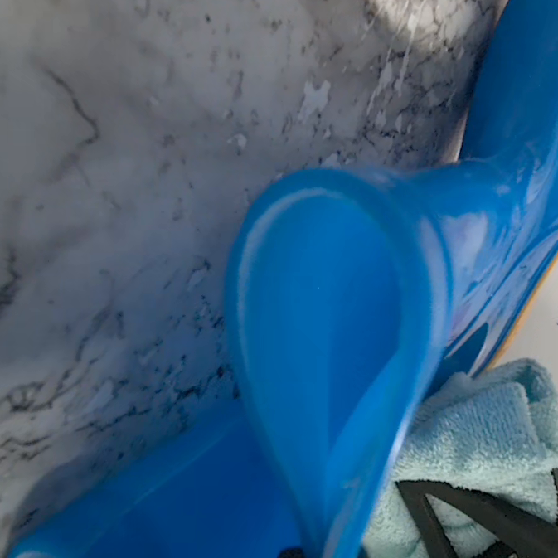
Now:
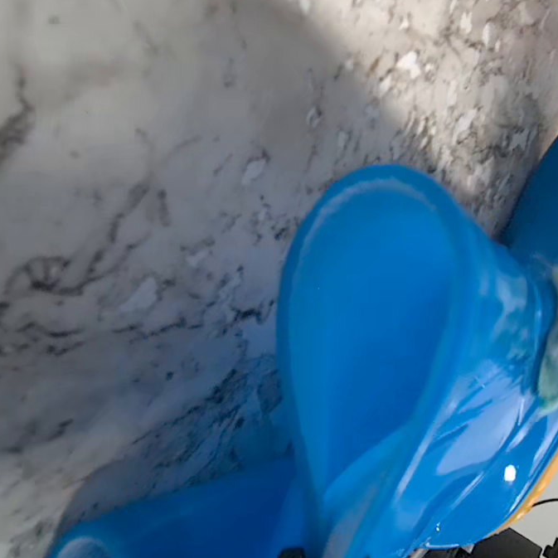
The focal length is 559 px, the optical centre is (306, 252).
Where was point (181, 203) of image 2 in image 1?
[135, 318]
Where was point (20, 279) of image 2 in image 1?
[3, 406]
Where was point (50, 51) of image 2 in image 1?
[36, 230]
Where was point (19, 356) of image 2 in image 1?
out of view
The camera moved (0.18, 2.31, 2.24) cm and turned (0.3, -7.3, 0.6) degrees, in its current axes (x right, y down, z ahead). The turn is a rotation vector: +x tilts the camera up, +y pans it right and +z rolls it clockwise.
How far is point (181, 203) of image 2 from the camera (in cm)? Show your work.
Match in image 1: (135, 318)
Lens distortion: small
With the camera's turn undone = (135, 318) rotated by (-0.3, 7.3, -0.6) degrees = (211, 320)
Parallax in y = 320 - 203 = 117 px
Pixels from centre = 320 - 252 = 68 px
Depth = (focal length * move down - pixels from centre * move ahead) / parallax = (559 * 2.31 - 68 * 2.24) / 117 = (1291.29 - 152.32) / 117 = 1138.97 / 117 = 9.7 cm
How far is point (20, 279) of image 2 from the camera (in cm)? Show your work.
Match in image 1: (3, 406)
Lens distortion: small, but non-square pixels can throw off triangulation
Depth by eye ~ 8.3 cm
